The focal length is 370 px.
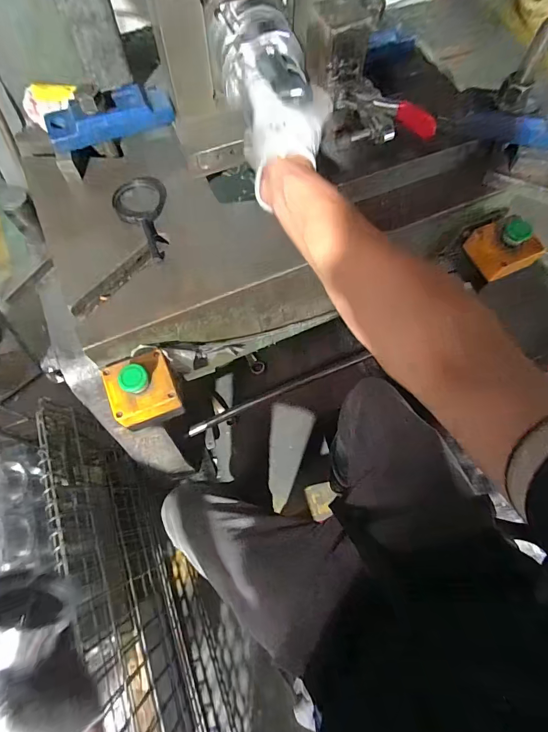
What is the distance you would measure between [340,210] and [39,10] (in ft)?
1.522

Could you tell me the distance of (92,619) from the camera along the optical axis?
0.636m

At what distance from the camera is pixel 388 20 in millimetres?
1784

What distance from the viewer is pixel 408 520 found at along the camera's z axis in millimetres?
534

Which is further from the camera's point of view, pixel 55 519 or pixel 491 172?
pixel 55 519

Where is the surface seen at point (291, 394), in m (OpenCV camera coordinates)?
(0.054, 0.095, 1.191)

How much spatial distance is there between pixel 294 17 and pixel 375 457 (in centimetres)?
59.4

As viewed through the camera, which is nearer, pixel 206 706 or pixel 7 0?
pixel 7 0

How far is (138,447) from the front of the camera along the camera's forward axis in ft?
2.551

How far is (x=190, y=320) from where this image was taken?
46.8 centimetres

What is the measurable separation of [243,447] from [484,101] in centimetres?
94.1

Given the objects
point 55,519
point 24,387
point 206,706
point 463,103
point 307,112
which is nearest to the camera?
point 307,112

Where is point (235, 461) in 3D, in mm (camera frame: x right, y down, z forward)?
(-122, 298, 1120)

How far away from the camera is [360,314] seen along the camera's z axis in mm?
328

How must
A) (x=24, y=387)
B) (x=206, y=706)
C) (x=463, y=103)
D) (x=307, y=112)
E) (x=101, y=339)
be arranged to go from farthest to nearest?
(x=24, y=387), (x=206, y=706), (x=463, y=103), (x=101, y=339), (x=307, y=112)

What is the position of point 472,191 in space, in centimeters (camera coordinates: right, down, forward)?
(26.9, -23.6, 53.1)

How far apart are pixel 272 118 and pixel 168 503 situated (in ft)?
1.897

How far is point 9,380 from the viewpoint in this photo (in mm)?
1188

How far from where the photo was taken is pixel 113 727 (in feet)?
1.896

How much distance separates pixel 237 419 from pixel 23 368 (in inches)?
28.96

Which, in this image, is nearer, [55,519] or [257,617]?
[257,617]

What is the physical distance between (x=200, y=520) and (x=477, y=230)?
61.7 centimetres

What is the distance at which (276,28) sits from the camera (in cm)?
42.9
